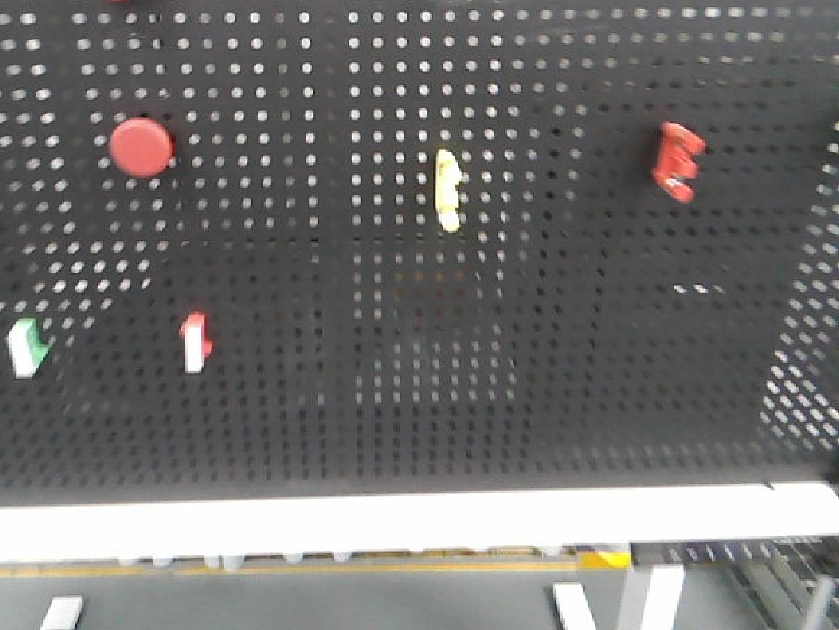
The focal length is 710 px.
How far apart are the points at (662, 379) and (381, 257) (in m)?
0.267
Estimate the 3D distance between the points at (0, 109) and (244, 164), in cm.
16.5
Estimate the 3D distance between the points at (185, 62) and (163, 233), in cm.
12.5
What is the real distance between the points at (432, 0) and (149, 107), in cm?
20.4
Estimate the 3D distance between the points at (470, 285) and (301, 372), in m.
0.157
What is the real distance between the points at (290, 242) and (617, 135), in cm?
25.3
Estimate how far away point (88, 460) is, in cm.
62.0
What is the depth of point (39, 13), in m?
0.456
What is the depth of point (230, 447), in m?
0.619
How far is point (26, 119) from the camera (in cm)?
48.6
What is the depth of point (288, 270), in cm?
54.8
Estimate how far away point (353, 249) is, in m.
0.542
